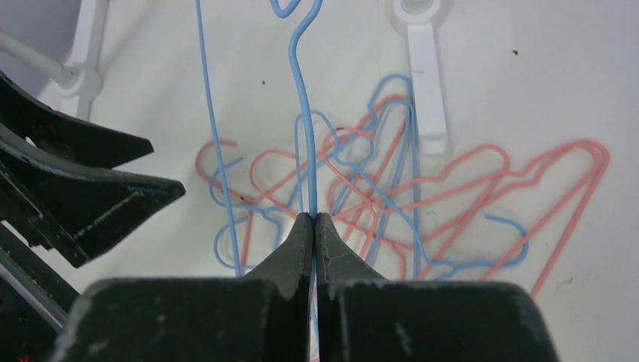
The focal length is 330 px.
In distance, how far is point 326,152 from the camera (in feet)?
1.271

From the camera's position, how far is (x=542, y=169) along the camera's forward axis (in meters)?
0.331

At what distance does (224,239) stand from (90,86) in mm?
321

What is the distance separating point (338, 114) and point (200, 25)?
254mm

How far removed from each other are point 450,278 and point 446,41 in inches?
10.74

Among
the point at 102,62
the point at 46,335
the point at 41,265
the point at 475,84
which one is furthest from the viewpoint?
the point at 102,62

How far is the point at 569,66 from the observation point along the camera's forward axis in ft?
1.146

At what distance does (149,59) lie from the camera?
0.484 meters

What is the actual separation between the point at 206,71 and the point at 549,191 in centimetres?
43.9

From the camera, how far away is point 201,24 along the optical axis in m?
0.469

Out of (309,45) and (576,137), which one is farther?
(309,45)

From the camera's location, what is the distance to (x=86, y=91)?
476 millimetres

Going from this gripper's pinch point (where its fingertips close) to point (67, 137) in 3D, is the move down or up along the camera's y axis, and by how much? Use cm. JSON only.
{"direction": "up", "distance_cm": 5.4}

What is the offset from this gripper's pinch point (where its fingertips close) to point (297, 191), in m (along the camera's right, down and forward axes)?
(-0.023, -0.006, 0.234)

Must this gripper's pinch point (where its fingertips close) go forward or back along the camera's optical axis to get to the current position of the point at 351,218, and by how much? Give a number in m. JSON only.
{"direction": "forward", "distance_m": 0.212}

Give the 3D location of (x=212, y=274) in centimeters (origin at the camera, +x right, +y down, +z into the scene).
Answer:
(-12.5, 10.9, 38.3)

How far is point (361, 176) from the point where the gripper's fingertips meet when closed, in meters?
0.226

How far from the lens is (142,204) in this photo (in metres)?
0.234

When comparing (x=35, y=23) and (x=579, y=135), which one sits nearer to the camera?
(x=579, y=135)

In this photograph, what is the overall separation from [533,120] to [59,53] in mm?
752

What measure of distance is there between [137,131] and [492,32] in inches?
18.75

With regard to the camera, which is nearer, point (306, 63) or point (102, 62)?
point (306, 63)

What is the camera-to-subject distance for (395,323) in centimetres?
3.1

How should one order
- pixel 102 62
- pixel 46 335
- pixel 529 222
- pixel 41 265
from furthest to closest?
pixel 102 62 > pixel 41 265 > pixel 46 335 > pixel 529 222

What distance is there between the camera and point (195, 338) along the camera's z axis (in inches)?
1.21

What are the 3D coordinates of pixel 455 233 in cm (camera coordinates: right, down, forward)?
(14.0, 5.2, 33.0)

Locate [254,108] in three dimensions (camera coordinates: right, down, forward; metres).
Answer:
(-0.083, -0.096, 0.424)
